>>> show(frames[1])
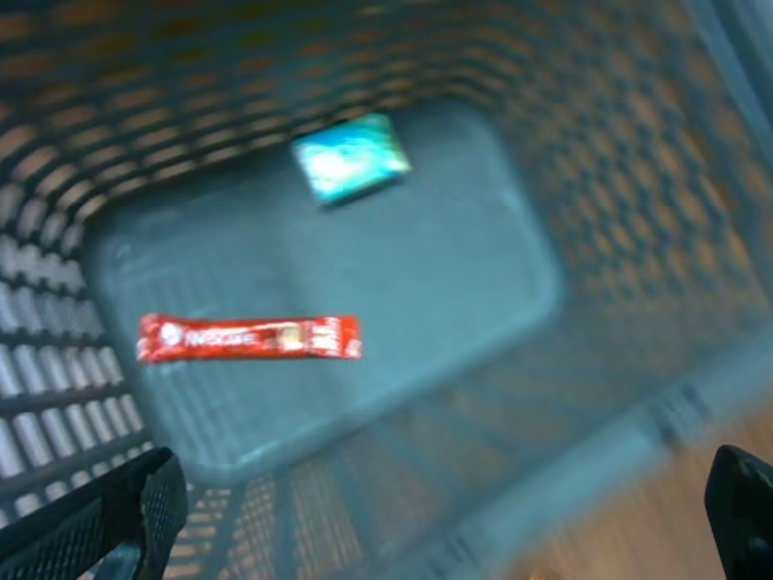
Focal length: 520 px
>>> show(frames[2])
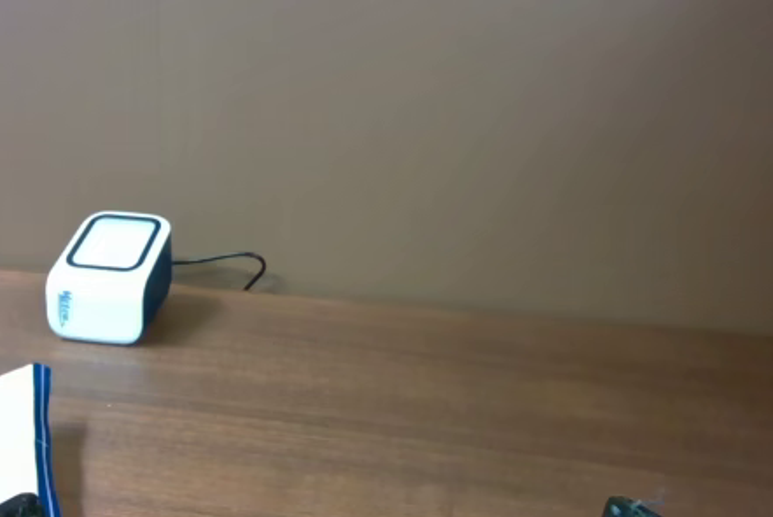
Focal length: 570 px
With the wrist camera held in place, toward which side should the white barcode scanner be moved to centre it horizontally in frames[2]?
Right
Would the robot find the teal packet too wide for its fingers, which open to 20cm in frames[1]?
No
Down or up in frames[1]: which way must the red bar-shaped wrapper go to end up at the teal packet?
Up
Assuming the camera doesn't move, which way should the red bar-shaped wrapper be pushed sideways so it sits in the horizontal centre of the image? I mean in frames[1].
Right
